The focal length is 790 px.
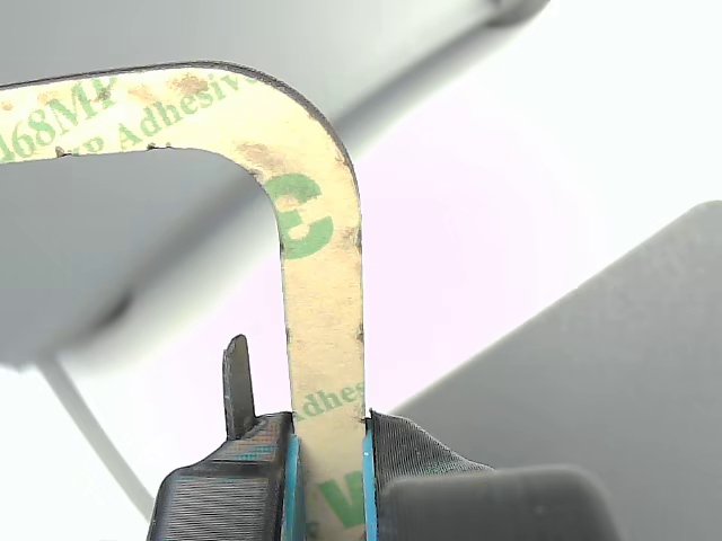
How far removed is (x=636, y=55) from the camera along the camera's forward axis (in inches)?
8.89

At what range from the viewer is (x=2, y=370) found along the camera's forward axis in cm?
29.2

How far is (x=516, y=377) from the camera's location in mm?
257

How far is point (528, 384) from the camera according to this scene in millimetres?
257

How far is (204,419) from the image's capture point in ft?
0.906

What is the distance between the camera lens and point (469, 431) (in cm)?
26.3

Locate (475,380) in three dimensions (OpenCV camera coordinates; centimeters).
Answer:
(3.4, 3.1, 25.9)

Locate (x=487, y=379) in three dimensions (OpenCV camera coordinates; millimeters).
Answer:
(38, 30, 259)

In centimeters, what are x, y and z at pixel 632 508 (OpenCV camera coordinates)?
(9.6, 8.2, 26.3)

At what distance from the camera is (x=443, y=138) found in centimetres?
24.1

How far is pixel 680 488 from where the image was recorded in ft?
0.855

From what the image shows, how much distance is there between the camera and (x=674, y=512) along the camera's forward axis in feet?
0.860
